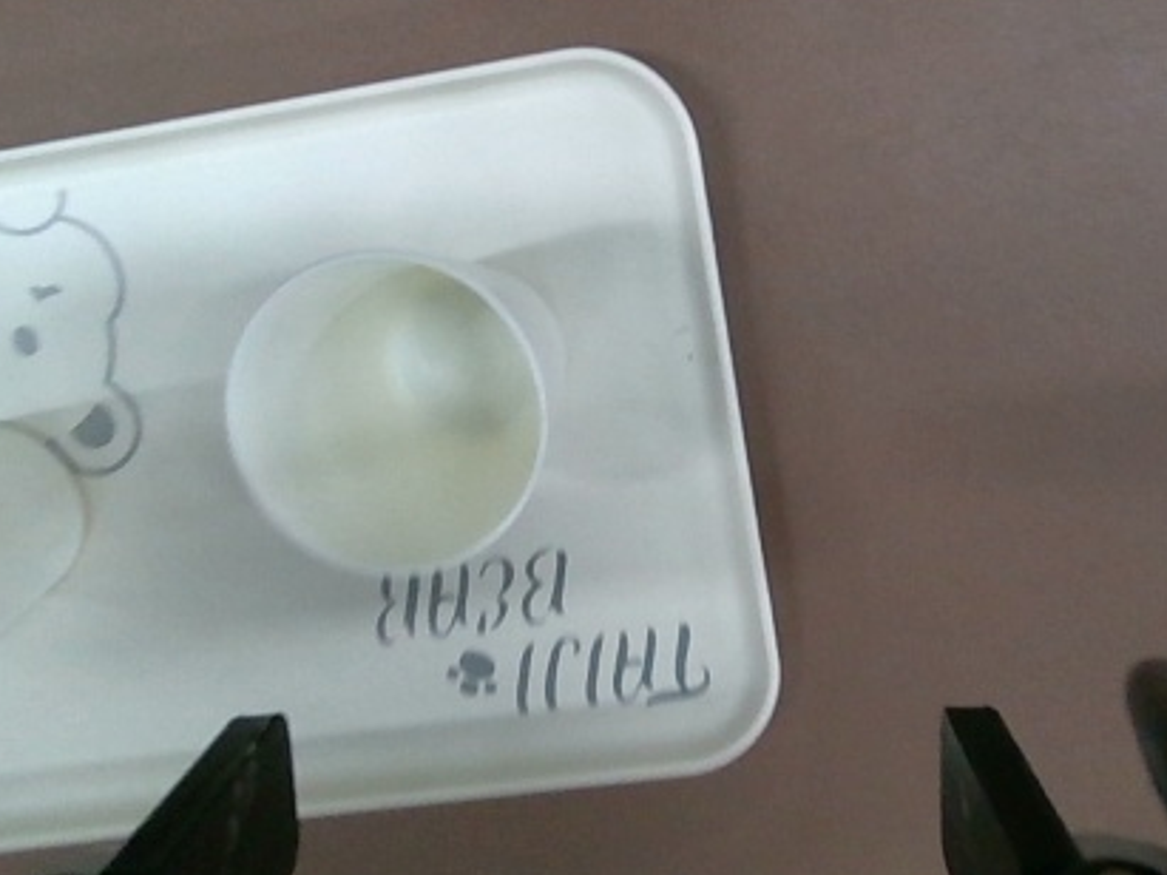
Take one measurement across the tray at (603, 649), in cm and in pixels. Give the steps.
Real size ≈ 22.6 cm
Edges: (207, 116), (317, 815)
Size in the image = √((317 − 207)² + (815 − 116)²) = 708 px
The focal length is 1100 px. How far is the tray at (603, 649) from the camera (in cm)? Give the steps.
Distance = focal length × real size ÷ size in the image = 1100 × 22.6 ÷ 708 = 35.1 cm
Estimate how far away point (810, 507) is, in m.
0.338
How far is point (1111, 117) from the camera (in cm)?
31.6
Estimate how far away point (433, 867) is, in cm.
36.2
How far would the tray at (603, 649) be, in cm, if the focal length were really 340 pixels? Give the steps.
Distance = focal length × real size ÷ size in the image = 340 × 22.6 ÷ 708 = 10.9 cm
